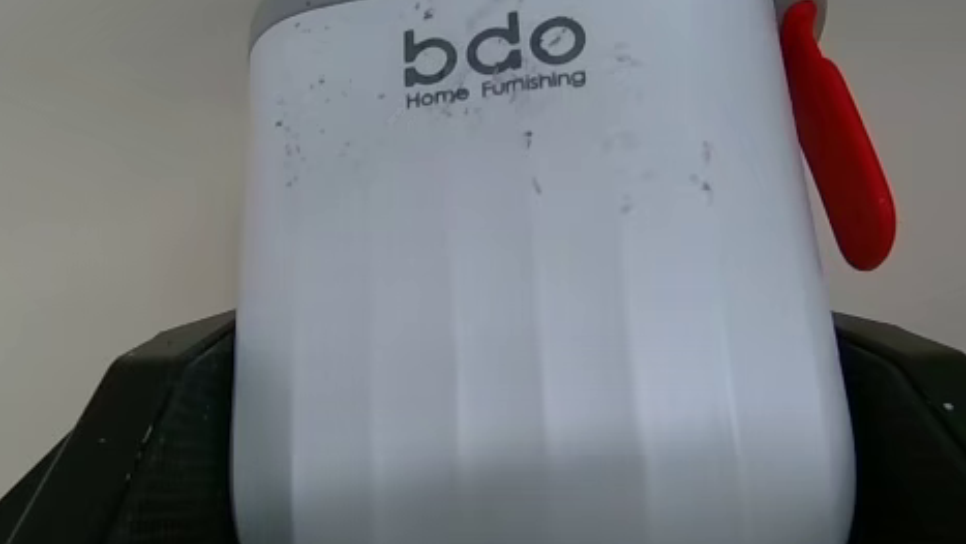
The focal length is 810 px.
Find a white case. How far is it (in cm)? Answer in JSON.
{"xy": [542, 445], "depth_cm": 7.0}
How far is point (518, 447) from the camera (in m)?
0.070
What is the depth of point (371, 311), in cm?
7.7
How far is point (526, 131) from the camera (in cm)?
8.2
